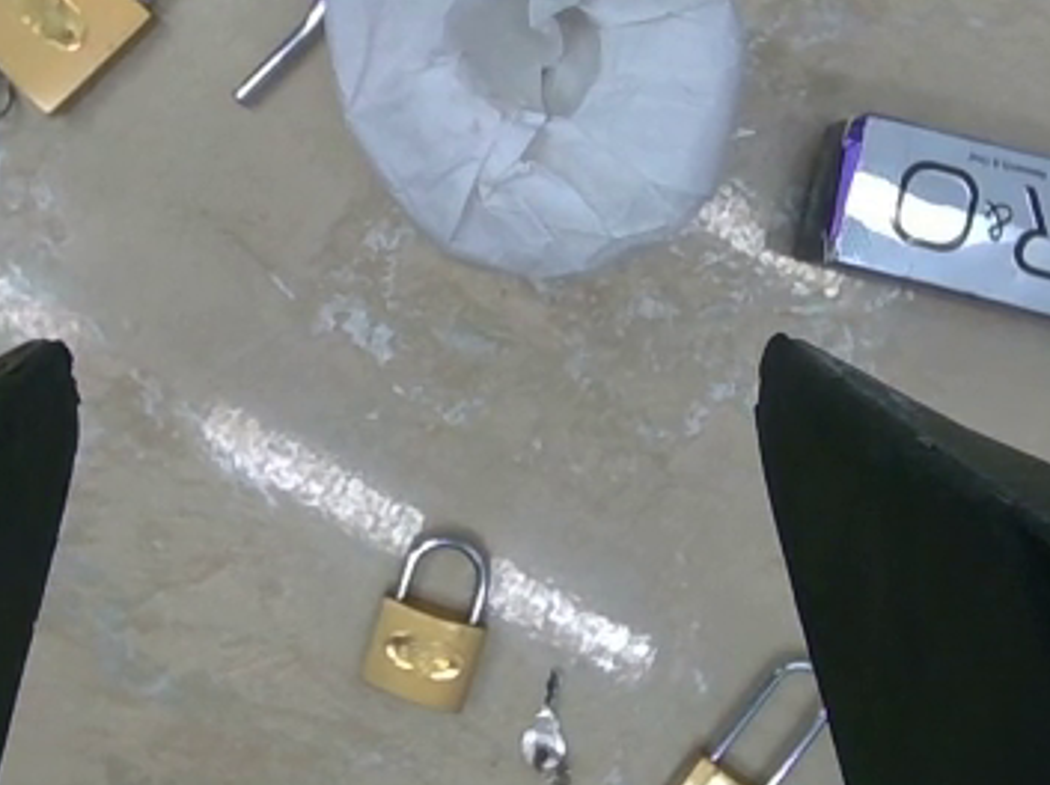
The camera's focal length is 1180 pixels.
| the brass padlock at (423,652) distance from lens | 39.2 cm. |
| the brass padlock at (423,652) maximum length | 5.5 cm. |
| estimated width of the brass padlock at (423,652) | 3.6 cm. |
